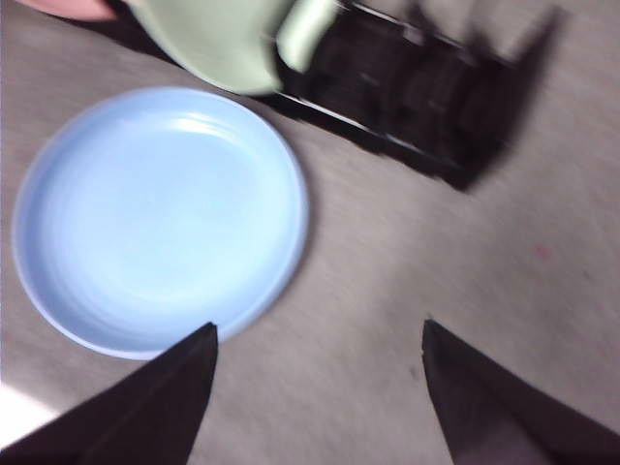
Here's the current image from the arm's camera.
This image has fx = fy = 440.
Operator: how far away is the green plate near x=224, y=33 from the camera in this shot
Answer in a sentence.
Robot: Along the camera's viewing axis, the green plate near x=224, y=33 is 0.321 metres out.
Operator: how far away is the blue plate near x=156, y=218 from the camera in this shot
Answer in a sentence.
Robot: Along the camera's viewing axis, the blue plate near x=156, y=218 is 0.331 metres out.
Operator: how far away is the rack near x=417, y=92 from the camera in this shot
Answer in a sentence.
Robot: Along the camera's viewing axis, the rack near x=417, y=92 is 0.352 metres out.
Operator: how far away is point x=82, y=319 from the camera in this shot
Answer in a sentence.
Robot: Along the camera's viewing axis, point x=82, y=319 is 0.296 metres out.
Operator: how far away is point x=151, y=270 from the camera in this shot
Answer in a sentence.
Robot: Along the camera's viewing axis, point x=151, y=270 is 0.318 metres out.
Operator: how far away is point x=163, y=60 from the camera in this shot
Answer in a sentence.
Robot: Along the camera's viewing axis, point x=163, y=60 is 0.376 metres out.
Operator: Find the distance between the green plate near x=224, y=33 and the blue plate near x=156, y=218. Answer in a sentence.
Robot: The direct distance between the green plate near x=224, y=33 and the blue plate near x=156, y=218 works out to 0.146 metres.
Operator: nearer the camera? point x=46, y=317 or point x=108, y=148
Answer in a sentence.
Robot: Measured from the camera, the closer of point x=46, y=317 and point x=108, y=148 is point x=46, y=317.
